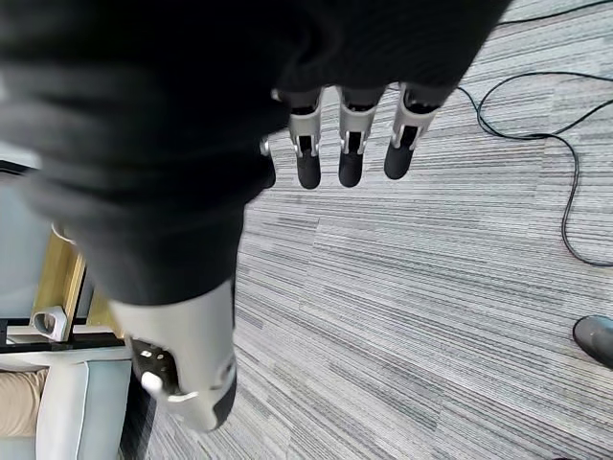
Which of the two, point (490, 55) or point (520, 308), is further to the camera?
point (490, 55)

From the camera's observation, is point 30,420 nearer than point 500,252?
No

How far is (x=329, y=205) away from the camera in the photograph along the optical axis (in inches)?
34.58

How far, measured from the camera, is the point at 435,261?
25.43 inches

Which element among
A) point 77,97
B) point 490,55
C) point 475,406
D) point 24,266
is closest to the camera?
point 77,97

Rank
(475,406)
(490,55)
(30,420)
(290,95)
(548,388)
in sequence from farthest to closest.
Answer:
(30,420)
(490,55)
(475,406)
(548,388)
(290,95)

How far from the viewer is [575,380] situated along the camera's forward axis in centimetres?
46.4

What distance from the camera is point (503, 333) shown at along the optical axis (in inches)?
21.33

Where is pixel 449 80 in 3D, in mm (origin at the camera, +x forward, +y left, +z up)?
(74, -38, 41)

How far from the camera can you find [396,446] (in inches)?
24.95

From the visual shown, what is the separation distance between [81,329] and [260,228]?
81.0cm

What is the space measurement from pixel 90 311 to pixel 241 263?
63.8 centimetres

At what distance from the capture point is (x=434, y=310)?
2.061 feet

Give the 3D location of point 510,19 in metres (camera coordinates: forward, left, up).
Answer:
(0.616, -0.452, 0.472)

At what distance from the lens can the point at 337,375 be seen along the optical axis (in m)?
0.762

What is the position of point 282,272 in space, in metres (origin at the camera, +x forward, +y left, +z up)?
(0.966, 0.038, -0.088)

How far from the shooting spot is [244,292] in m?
1.082

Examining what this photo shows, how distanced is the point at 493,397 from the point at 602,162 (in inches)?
17.24

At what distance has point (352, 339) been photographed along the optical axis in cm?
75.0

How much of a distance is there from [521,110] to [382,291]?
0.459 m

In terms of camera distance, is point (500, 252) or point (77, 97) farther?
point (500, 252)

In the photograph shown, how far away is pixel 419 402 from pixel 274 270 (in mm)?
549

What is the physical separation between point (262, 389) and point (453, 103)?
3.060 ft
